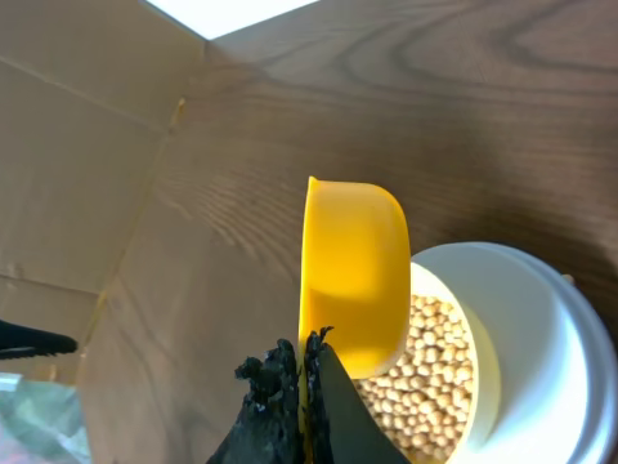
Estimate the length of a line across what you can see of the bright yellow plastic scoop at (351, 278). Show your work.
Real span ≈ 3.2 cm
Opposite edges: (302, 276), (410, 282)
Span in the image = √((410 - 302)² + (282 - 276)²) = 108 px
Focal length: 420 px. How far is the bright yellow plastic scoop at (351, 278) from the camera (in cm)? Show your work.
Distance from the camera = focal length · real span / span in the image = 420 · 3.2 / 108 = 12.4 cm
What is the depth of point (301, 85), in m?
0.536
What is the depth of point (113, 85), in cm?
83.5
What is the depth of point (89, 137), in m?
0.834
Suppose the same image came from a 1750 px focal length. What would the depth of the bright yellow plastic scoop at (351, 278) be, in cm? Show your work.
Distance from the camera = focal length · real span / span in the image = 1750 · 3.2 / 108 = 51.9 cm
